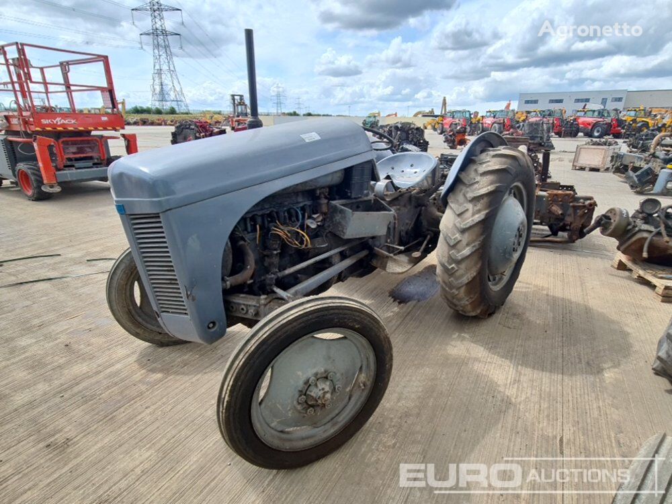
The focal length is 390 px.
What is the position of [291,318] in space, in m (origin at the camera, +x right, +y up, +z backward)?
(-0.18, -0.27, -1.59)

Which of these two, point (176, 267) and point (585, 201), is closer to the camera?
point (176, 267)

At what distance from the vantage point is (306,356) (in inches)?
69.8

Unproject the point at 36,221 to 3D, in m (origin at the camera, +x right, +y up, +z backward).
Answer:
(-4.62, 0.47, -5.96)

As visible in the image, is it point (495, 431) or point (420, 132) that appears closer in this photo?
point (495, 431)

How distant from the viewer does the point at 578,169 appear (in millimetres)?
11383

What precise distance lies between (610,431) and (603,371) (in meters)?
0.56

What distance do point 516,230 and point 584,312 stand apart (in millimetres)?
1035

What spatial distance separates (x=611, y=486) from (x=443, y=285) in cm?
131

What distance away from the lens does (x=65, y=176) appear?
7.23 meters

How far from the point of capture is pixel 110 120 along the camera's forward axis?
7.91 meters

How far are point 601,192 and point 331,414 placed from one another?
8.39 metres

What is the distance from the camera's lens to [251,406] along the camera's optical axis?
62.0 inches

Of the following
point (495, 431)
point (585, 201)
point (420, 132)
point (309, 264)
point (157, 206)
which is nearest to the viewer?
point (157, 206)

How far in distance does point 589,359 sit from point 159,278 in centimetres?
267

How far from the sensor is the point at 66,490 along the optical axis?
1.70m

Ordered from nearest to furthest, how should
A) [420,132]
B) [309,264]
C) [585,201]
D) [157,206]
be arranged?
1. [157,206]
2. [309,264]
3. [585,201]
4. [420,132]

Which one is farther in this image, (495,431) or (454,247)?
(454,247)

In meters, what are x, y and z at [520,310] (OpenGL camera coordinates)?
(1.52, -0.49, -3.20)

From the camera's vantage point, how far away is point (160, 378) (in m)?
2.42

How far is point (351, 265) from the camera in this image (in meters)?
2.79

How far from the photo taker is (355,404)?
6.23ft

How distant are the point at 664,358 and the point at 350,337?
6.28 ft
